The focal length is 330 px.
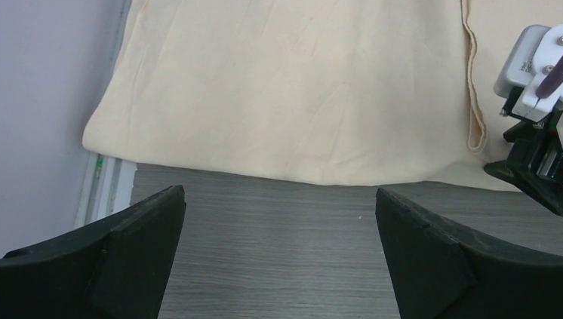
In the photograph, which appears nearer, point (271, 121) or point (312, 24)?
point (271, 121)

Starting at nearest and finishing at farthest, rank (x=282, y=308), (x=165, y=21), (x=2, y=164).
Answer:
(x=2, y=164), (x=282, y=308), (x=165, y=21)

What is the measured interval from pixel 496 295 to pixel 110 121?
43.0 centimetres

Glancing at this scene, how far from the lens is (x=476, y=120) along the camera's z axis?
0.327 meters

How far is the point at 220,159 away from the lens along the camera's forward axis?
0.386 m

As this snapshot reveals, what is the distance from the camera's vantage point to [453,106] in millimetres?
334

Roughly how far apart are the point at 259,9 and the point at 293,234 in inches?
12.10

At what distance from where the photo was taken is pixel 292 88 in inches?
16.19

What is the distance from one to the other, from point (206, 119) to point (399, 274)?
0.328 meters

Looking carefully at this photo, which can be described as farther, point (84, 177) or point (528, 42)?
point (84, 177)

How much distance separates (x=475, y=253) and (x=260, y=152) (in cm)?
32.0

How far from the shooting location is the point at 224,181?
38.8 centimetres

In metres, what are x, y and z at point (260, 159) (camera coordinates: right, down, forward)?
(-0.024, 0.000, 0.382)

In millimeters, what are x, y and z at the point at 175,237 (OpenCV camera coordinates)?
(-45, 33, 138)

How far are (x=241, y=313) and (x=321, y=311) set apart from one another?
0.086 m

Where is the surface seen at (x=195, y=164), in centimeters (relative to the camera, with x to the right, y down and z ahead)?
(-10.1, 0.6, 38.6)

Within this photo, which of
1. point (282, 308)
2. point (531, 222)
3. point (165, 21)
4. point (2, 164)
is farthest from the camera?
point (165, 21)

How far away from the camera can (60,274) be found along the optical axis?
0.067 m

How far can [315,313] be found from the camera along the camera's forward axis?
13.80 inches

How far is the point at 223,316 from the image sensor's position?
0.349 m

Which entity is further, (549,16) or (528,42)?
(549,16)

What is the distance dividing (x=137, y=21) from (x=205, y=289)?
36.1cm

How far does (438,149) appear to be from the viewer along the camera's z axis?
1.064ft
